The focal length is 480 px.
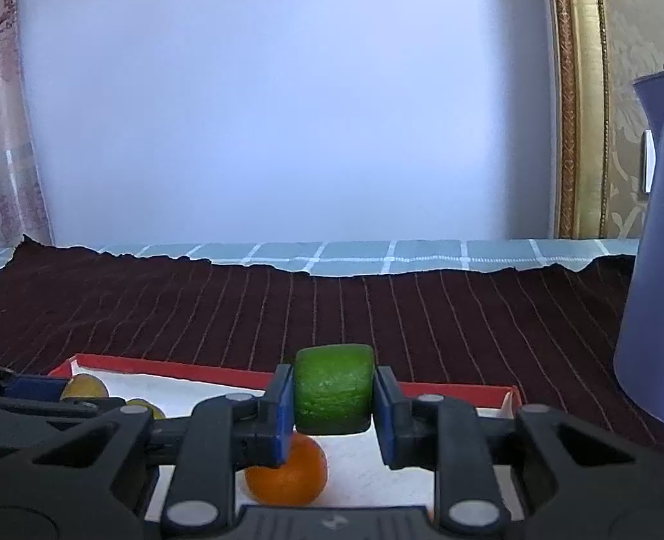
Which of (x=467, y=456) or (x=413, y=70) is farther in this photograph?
(x=413, y=70)

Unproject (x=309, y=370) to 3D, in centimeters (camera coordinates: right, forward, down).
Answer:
(-0.6, 12.9, 2.7)

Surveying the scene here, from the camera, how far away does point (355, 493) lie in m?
0.234

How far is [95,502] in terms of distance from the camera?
0.055 m

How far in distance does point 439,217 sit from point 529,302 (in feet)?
1.341

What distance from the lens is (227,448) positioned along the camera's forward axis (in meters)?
0.075

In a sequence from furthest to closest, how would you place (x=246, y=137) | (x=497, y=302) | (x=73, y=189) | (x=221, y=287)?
(x=73, y=189) → (x=246, y=137) → (x=221, y=287) → (x=497, y=302)

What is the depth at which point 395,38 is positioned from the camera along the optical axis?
0.703 metres

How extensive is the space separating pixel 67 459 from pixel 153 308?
0.421m

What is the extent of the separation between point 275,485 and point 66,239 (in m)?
1.140

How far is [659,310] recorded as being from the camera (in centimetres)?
24.8

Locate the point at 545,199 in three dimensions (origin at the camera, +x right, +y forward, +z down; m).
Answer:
(0.348, 0.725, -0.114)

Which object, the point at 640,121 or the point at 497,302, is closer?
the point at 497,302

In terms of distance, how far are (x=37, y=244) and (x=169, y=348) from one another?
471mm

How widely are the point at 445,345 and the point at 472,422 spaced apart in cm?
28.9

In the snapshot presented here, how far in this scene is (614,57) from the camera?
0.518 metres

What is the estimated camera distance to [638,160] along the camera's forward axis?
0.557m

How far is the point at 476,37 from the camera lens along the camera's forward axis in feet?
2.168

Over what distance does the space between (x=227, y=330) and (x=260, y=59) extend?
0.568 metres

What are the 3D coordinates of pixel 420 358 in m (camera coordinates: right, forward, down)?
(0.066, 0.353, 0.066)

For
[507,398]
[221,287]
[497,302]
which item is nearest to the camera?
[507,398]

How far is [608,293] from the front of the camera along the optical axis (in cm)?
40.3
